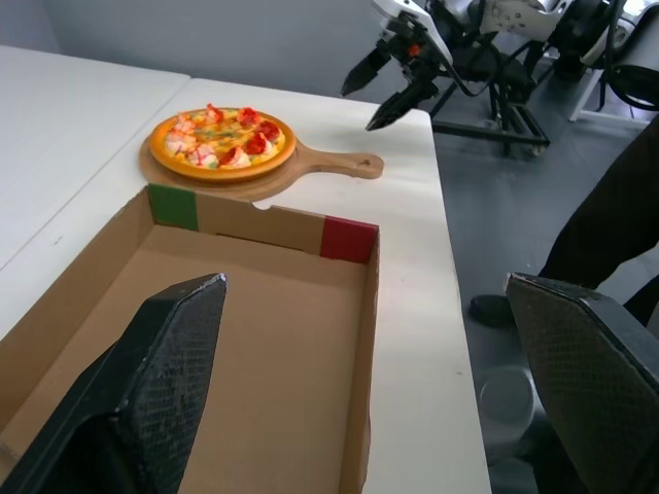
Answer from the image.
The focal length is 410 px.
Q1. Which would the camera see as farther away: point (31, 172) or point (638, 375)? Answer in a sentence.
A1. That's point (31, 172).

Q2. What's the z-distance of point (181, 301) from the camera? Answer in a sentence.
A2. Point (181, 301) sits about 0.075 metres away.

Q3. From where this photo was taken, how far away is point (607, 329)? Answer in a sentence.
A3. That's 0.067 metres.

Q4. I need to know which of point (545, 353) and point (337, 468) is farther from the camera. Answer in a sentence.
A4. Point (337, 468) is further.

